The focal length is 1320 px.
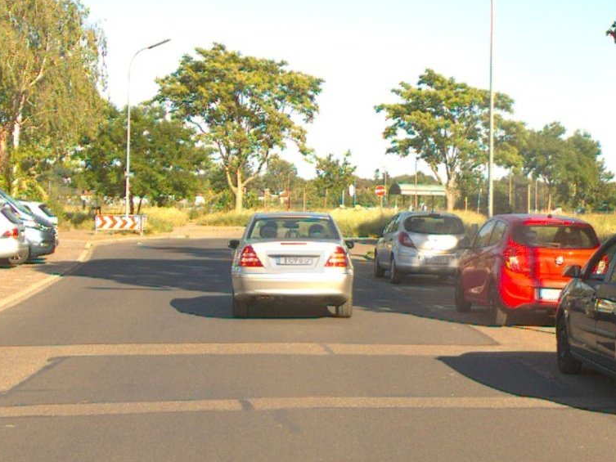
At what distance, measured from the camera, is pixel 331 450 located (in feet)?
28.4

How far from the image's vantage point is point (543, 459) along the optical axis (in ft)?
28.0

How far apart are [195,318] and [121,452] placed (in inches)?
409

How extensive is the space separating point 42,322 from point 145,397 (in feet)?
25.4

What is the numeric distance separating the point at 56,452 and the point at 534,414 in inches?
151

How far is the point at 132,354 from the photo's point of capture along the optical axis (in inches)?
562

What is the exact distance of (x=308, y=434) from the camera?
9.16m

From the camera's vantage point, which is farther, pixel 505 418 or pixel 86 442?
pixel 505 418

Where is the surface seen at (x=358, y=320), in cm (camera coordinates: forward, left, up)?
(1843, -71, -119)

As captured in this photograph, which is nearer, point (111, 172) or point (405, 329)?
point (405, 329)

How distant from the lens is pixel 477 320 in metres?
18.7

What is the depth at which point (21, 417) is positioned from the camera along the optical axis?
33.1 feet

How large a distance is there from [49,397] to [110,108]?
6182cm

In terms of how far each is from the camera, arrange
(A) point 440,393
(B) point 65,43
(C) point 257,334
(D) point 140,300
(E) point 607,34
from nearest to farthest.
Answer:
(A) point 440,393, (C) point 257,334, (D) point 140,300, (E) point 607,34, (B) point 65,43

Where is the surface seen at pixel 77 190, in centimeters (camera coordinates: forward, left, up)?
(7137, 1240, 208)

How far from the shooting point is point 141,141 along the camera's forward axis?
229ft

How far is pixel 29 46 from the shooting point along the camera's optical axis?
59.6 metres

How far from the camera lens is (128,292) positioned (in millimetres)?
24740

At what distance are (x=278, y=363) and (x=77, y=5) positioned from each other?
53800mm

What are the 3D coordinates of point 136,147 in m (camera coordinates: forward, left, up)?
(70.85, 9.18, 4.26)

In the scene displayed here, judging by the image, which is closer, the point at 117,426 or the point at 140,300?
the point at 117,426

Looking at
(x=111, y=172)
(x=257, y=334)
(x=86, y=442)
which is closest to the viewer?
(x=86, y=442)

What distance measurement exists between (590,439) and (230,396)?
317 cm
